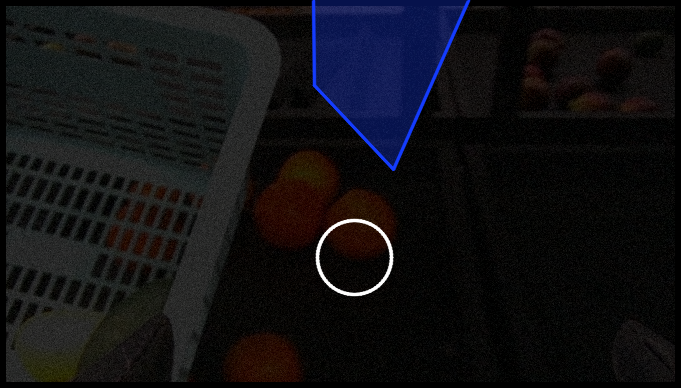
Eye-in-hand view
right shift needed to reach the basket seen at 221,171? no
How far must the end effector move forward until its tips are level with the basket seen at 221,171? 7.9 inches
